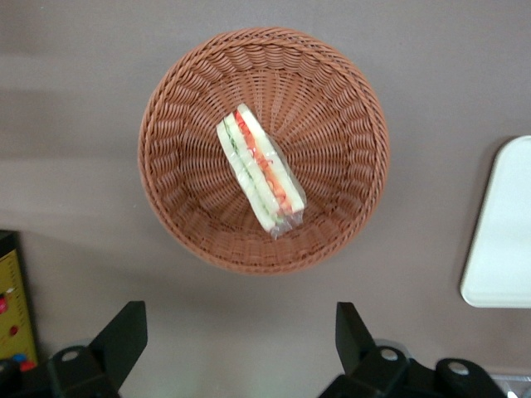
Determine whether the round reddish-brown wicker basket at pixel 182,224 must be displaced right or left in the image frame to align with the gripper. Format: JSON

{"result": "right"}

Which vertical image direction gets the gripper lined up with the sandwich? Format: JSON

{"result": "up"}

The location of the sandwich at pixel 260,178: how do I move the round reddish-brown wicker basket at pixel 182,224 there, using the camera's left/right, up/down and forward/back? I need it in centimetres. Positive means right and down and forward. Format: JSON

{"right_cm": 10, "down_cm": -5, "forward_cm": -8}

